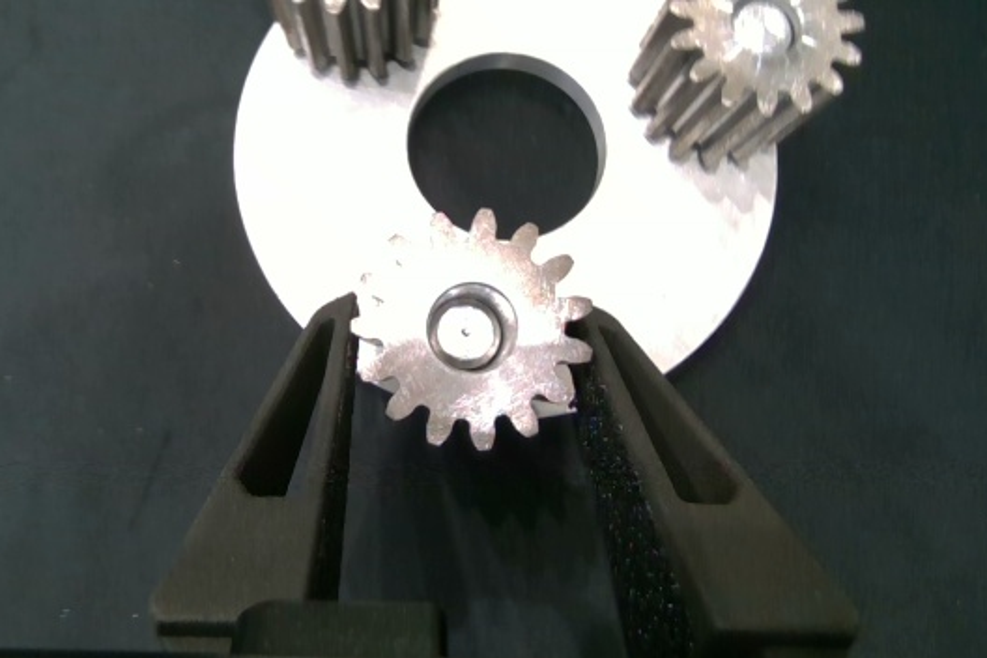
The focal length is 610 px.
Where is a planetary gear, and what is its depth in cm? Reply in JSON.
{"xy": [356, 34], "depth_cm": 14.2}
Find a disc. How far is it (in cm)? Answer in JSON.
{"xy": [662, 242], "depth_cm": 15.1}
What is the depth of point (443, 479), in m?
0.151
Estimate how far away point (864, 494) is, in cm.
15.3
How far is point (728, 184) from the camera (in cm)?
15.4
